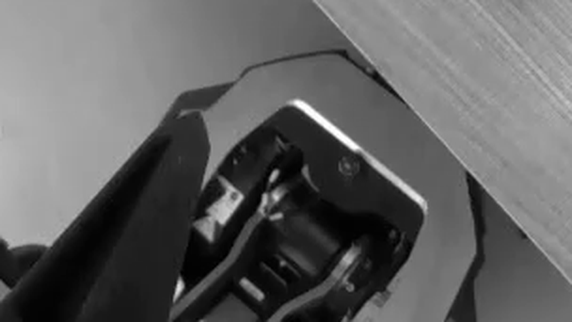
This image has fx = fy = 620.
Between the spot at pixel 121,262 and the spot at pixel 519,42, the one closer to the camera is the spot at pixel 121,262.
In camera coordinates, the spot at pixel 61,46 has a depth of 1.33 m.
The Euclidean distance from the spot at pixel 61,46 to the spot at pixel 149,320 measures 1.33 m.
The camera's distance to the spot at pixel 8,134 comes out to 1.37 m.
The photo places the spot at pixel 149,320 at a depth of 0.10 m.
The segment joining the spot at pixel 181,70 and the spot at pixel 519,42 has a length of 0.97 m.
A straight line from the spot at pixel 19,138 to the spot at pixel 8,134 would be 0.03 m long.
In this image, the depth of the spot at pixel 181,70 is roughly 1.23 m.
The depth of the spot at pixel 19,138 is 1.36 m.
